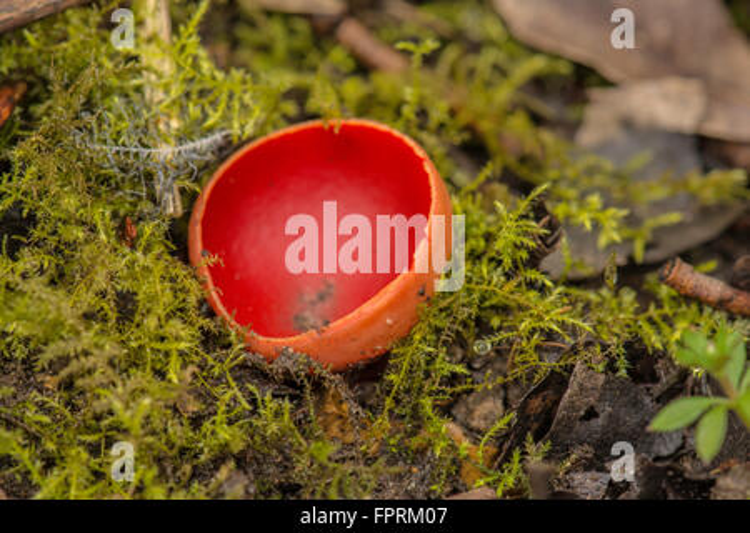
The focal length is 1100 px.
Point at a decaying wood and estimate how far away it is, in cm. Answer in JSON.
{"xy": [369, 47], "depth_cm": 18.4}
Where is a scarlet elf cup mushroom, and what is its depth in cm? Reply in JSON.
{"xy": [322, 240], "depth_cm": 16.1}
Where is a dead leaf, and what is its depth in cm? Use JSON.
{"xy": [607, 417], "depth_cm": 13.4}
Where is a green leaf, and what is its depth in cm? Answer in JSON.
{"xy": [680, 413], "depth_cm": 11.8}
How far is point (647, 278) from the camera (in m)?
0.164
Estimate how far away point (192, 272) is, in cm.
14.1
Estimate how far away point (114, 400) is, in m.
0.124
